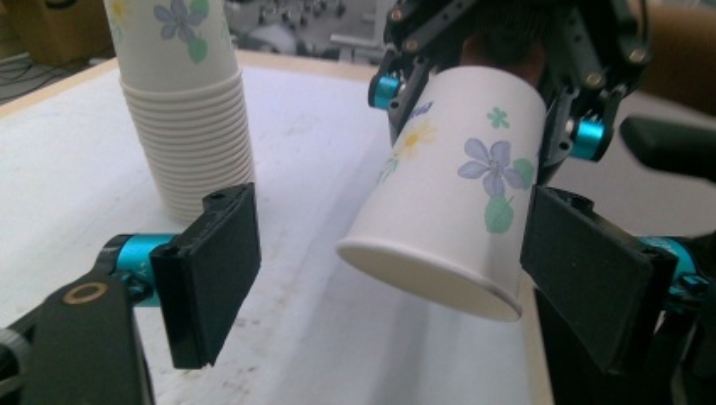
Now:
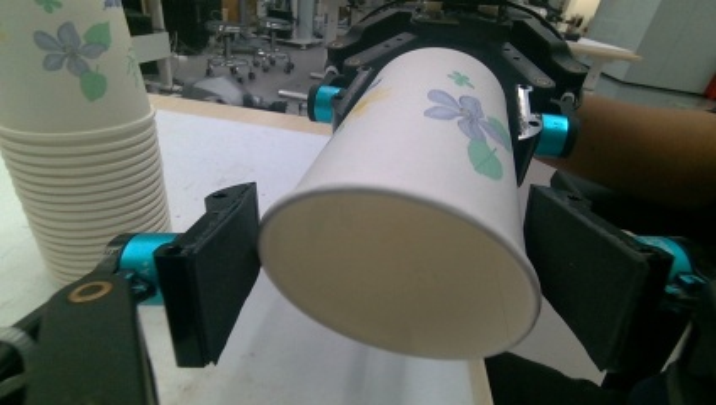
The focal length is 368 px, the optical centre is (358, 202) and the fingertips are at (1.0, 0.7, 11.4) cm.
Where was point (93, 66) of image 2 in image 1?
[197, 33]
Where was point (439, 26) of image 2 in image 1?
out of view
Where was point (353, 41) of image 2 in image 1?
[413, 8]
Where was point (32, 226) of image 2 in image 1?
[152, 169]
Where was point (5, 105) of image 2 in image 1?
[130, 67]
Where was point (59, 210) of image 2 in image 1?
[172, 156]
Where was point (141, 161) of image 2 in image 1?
[232, 115]
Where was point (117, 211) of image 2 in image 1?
[214, 158]
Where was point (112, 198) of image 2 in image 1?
[211, 147]
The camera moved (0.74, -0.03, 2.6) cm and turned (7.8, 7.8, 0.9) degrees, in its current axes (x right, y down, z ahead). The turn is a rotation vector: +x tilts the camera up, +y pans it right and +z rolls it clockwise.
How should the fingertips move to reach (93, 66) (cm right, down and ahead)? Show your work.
Same point in image 1: (197, 33)
Lens distortion: small
Corrected for the turn = (197, 33) rotated by (-7.8, -7.8, -0.9) degrees = (141, 84)
Shift in x = 141 − 93 = 48 px
Pixels from centre = 141 − 358 = -217 px
Depth = (focal length × move right − pixels from centre × move ahead) / shift = (368 × 0.74 − (-217) × 2.6) / 48 = (272.32 − (-564.2)) / 48 = 836.52 / 48 = 17.4 cm
Right of the camera ≈ -12.7 cm
Down from the camera ≈ -6.5 cm
Offset = (right, down, depth) − fingertips = (-12.7, -6.5, 17.4) − (1.0, 0.7, 11.4) = (-13.7, -7.2, 6.0) cm
Between the fingers? no
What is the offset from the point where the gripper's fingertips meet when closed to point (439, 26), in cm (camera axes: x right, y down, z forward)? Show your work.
Same point in image 1: out of view, so can't triangulate
Depth ≈ 17.5 cm
Right of the camera = (x − centre x) × depth / focal length = (439 − 358) × 17.5 / 368 = 3.9 cm
Down from the camera = (y − centre y) × depth / focal length = (26 − 202) × 17.5 / 368 = -8.4 cm
Offset = (right, down, depth) − fingertips = (3.9, -8.4, 17.5) − (1.0, 0.7, 11.4) = (2.9, -9.1, 6.1) cm
Between the fingers? no
